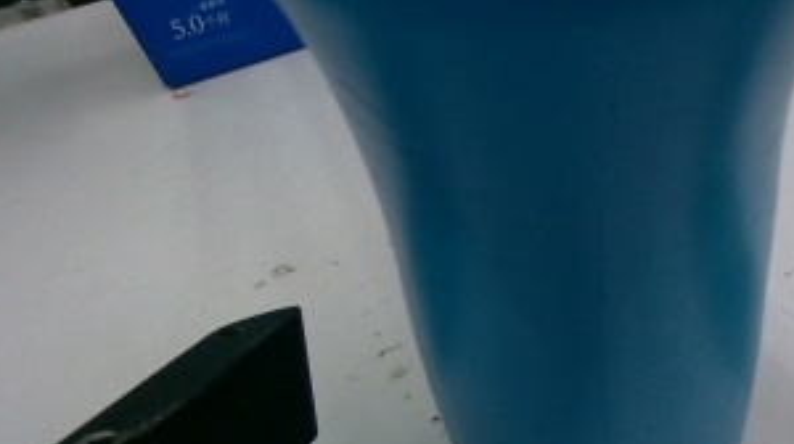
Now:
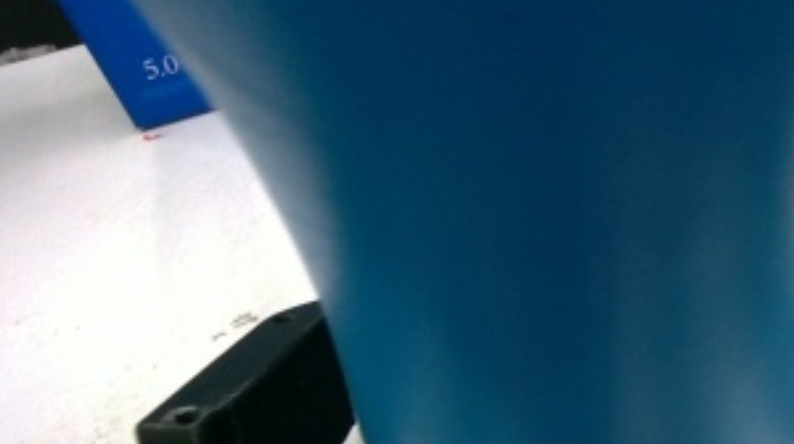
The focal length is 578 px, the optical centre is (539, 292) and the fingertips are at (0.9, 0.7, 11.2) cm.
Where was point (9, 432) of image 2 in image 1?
[82, 369]
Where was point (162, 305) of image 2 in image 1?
[205, 257]
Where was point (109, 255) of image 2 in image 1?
[151, 210]
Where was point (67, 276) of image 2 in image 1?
[115, 230]
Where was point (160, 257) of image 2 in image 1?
[196, 213]
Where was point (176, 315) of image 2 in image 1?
[219, 266]
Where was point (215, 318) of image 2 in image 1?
[254, 269]
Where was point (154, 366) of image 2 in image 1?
[204, 311]
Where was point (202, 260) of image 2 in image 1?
[238, 215]
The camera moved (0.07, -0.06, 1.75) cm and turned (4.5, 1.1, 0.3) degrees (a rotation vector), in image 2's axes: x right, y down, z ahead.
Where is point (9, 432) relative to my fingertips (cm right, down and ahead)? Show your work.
Match in image 1: (82, 369)
Lens distortion: small
Corrected for the turn = (82, 369) rotated by (-4.5, -1.1, -0.3) degrees = (58, 420)
Parallax in x = 58 - 9 = 49 px
Pixels from centre = 58 - 539 = -481 px
Depth = (focal length * move right - pixels from centre * move ahead) / parallax = (578 * 0.07 - (-481) * 1.75) / 49 = (40.46 - (-841.75)) / 49 = 882.21 / 49 = 18.0 cm
Right of the camera ≈ -16.7 cm
Down from the camera ≈ 4.4 cm
Offset = (right, down, depth) - fingertips = (-16.7, 4.4, 18.0) - (0.9, 0.7, 11.2) = (-17.6, 3.7, 6.8) cm
Would closing now pinch that exact spot? no
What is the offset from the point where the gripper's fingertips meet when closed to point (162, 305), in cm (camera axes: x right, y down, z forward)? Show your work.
Match in image 1: (205, 257)
Lens distortion: small
Corrected for the turn = (205, 257) rotated by (-4.5, -1.1, -0.3) degrees = (191, 304)
Parallax in x = 191 - 162 = 29 px
Pixels from centre = 191 - 539 = -348 px
Depth = (focal length * move right - pixels from centre * move ahead) / parallax = (578 * 0.07 - (-348) * 1.75) / 29 = (40.46 - (-609)) / 29 = 649.46 / 29 = 22.4 cm
Right of the camera = (x - centre x) * depth / focal length = (162 - 539) * 22.4 / 578 = -14.6 cm
Down from the camera = (y - centre y) * depth / focal length = (305 - 292) * 22.4 / 578 = 0.5 cm
Offset = (right, down, depth) - fingertips = (-14.6, 0.5, 22.4) - (0.9, 0.7, 11.2) = (-15.5, -0.2, 11.2) cm
Would closing now pinch that exact spot? no
